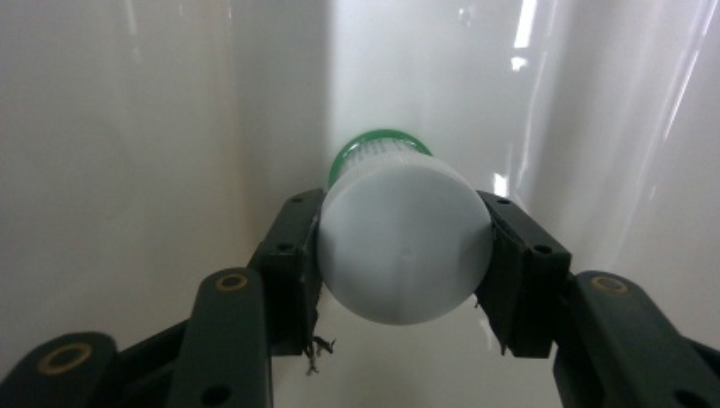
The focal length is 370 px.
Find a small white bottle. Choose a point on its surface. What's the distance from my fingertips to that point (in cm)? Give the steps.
Where the fingertips would meet: at (388, 225), depth ≈ 11.2 cm
Small white bottle: at (406, 233), depth ≈ 8.0 cm
Forward = object depth - fingertip depth = 8.0 - 11.2 = -3.2 cm
Right of the fingertips ≈ 0.1 cm
Down from the fingertips ≈ 0.0 cm
Distance = sqrt(forward^2 + right^2 + down^2) = sqrt((-3.2)^2 + 0.1^2 + 0.0^2) = 3.2 cm
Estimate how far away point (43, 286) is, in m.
0.156
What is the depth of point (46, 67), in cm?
12.2
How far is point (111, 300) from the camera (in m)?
0.160
